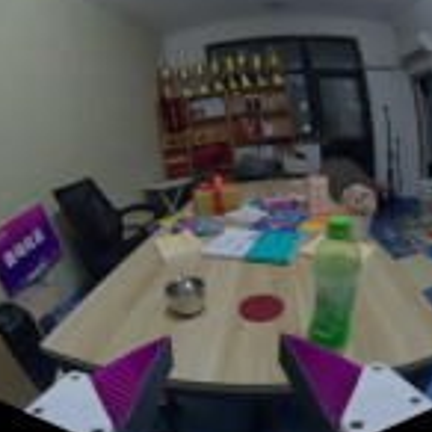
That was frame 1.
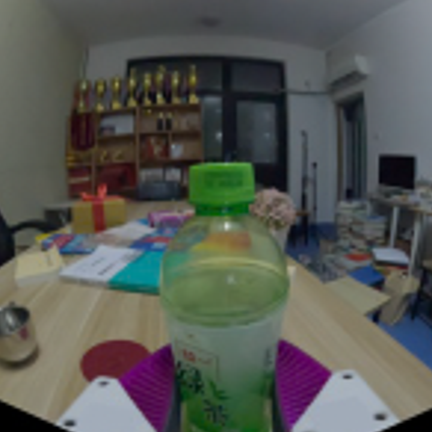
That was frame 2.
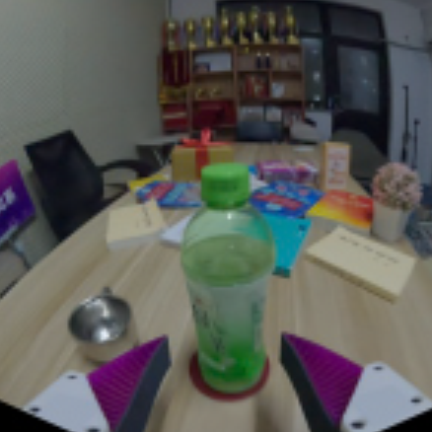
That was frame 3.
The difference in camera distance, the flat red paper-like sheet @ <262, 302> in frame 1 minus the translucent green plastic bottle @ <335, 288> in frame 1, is 21.8 cm.
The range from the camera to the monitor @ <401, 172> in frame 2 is 200.8 cm.
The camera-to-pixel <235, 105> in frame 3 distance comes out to 328.2 cm.
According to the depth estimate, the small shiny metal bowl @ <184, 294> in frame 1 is 52.1 cm from the camera.
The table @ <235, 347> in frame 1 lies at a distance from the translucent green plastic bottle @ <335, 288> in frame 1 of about 20.6 cm.
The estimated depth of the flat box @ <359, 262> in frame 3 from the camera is 38.6 cm.
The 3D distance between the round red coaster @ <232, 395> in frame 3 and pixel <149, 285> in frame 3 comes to 22.7 cm.
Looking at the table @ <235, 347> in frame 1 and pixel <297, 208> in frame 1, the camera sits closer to the table @ <235, 347> in frame 1.
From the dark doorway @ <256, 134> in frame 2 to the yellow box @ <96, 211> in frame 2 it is 302.0 cm.
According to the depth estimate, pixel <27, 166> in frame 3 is 152.7 cm from the camera.
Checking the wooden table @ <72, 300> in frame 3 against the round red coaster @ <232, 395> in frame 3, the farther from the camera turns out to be the wooden table.
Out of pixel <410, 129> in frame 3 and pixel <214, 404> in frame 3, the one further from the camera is pixel <410, 129> in frame 3.
